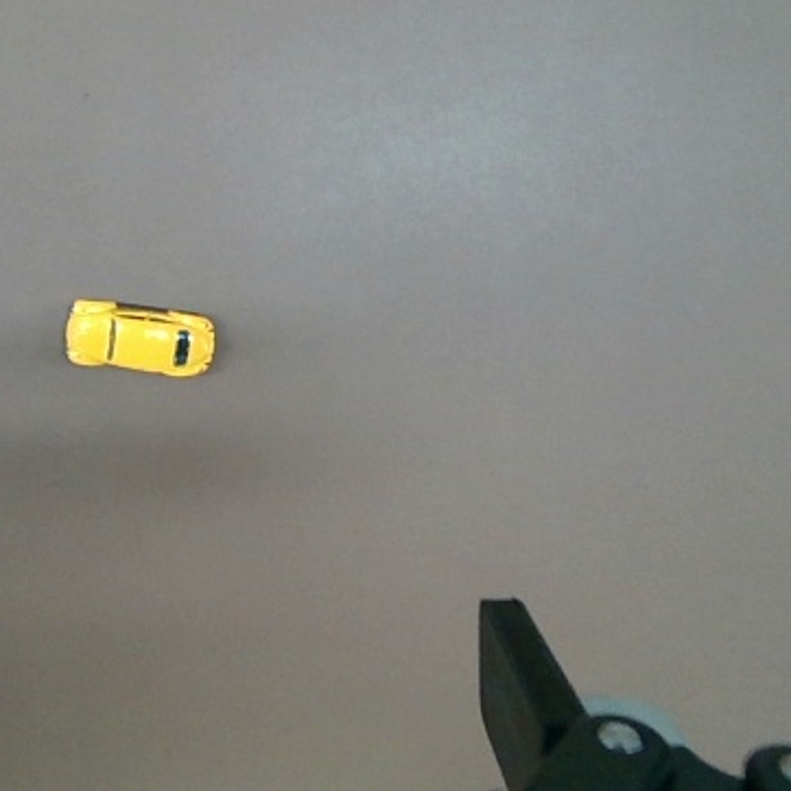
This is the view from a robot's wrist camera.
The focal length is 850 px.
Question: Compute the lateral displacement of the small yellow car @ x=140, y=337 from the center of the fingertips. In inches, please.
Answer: left by 3.4 in

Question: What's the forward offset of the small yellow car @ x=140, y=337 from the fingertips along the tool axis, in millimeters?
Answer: 418 mm

